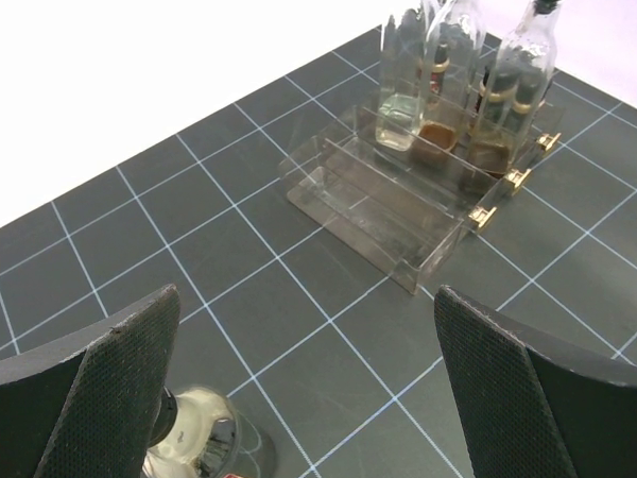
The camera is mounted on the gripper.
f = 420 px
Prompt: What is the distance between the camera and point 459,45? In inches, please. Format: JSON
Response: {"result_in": 17.4}

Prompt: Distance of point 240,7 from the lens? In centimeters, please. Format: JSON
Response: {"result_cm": 62.1}

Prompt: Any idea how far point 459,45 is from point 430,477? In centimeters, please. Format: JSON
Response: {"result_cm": 43.3}

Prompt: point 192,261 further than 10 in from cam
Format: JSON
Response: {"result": true}

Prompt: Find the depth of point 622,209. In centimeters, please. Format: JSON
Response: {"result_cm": 52.4}

